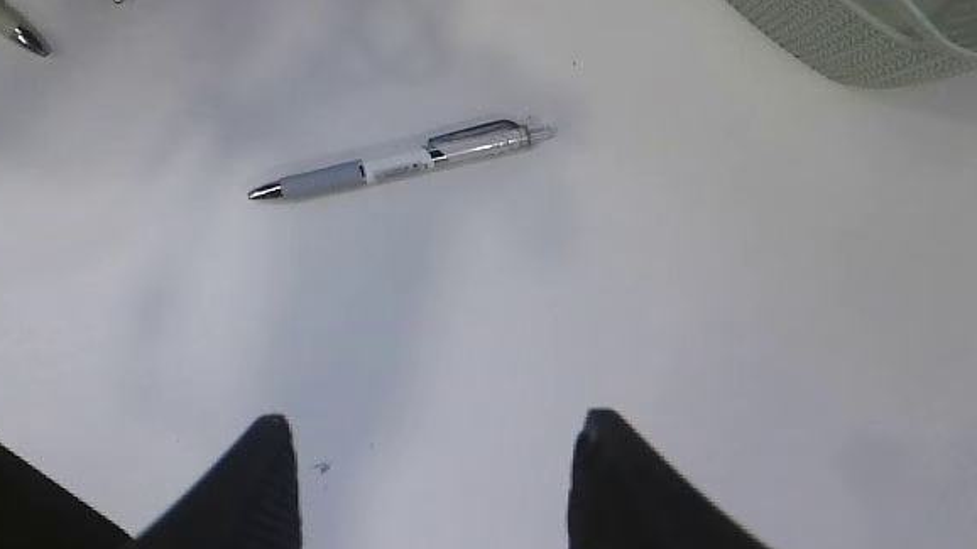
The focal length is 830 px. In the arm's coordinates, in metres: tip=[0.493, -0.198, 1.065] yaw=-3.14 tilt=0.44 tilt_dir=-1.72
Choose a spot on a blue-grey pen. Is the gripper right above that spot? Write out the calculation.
Blue-grey pen: at (501, 137)
Where the gripper would land: (379, 322)
Gap right in the picture: about 0.059 m
Gap up in the picture: about 0.089 m
Picture right, in the arm's axes = (cos(yaw), sin(yaw)) = (cos(-3.14), sin(-3.14)) = (-1.000, -0.002)
Picture up, in the arm's axes = (-sin(yaw), cos(yaw)) = (0.002, -1.000)
Move = gap right * picture right + gap up * picture up = 0.059 * (-1.000, -0.002) + 0.089 * (0.002, -1.000) = (-0.059, -0.089) m
New position = tip + move = (0.493, -0.198) + (-0.059, -0.089) = (0.434, -0.287) m
Length of the move = sqrt((-0.059)^2 + (-0.089)^2) = 0.107 m
Lined up (within 0.02 m)? 0.107 >= 0.02, so no
